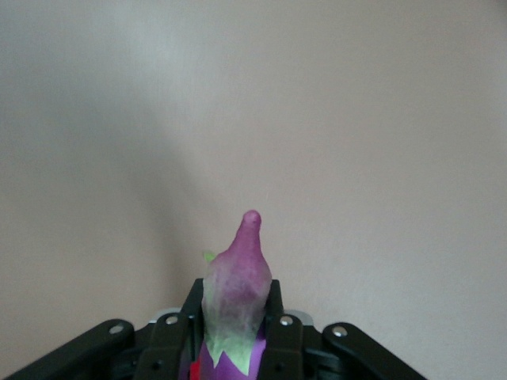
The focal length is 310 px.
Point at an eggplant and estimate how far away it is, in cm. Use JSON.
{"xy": [238, 300], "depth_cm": 12.8}
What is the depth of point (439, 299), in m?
0.32
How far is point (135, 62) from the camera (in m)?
0.31
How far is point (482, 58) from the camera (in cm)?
33.1
